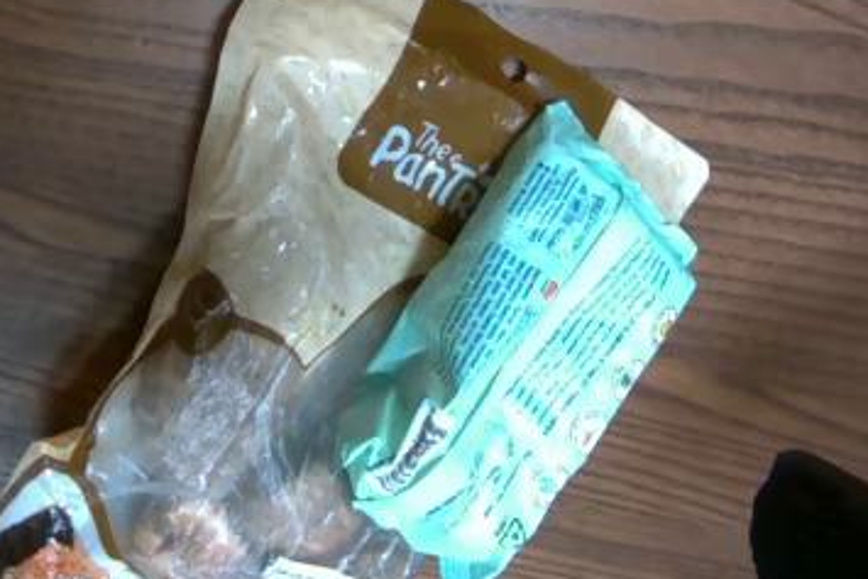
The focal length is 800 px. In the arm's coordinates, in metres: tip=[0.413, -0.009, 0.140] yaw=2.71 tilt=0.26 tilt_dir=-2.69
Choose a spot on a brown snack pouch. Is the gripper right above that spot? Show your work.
Brown snack pouch: at (380, 89)
Where the gripper would land: (253, 230)
Gap right in the image ≈ 0.035 m
Gap up in the image ≈ 0.035 m
Image right, in the arm's axes = (cos(yaw), sin(yaw)) = (cos(2.71), sin(2.71)) = (-0.908, 0.418)
Image up, in the arm's axes = (-sin(yaw), cos(yaw)) = (-0.418, -0.908)
Move = gap right * image right + gap up * image up = 0.035 * (-0.908, 0.418) + 0.035 * (-0.418, -0.908) = (-0.046, -0.017) m
Target = tip + move = (0.413, -0.009) + (-0.046, -0.017) = (0.367, -0.026) m
Length of the move = sqrt((-0.046)^2 + (-0.017)^2) = 0.049 m
Lined up (within 0.02 m)? 0.049 >= 0.02, so no
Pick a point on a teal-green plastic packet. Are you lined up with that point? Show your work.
Teal-green plastic packet: at (541, 311)
Where the gripper would land: (253, 230)
Gap right in the image ≈ 0.076 m
Gap up in the image ≈ -0.022 m
Image right, in the arm's axes = (cos(yaw), sin(yaw)) = (cos(2.71), sin(2.71)) = (-0.908, 0.418)
Image up, in the arm's axes = (-sin(yaw), cos(yaw)) = (-0.418, -0.908)
Move = gap right * image right + gap up * image up = 0.076 * (-0.908, 0.418) + (-0.022) * (-0.418, -0.908) = (-0.060, 0.052) m
Target = tip + move = (0.413, -0.009) + (-0.060, 0.052) = (0.353, 0.043) m
Length of the move = sqrt((-0.060)^2 + 0.052^2) = 0.079 m
Lined up (within 0.02 m)? 0.079 >= 0.02, so no
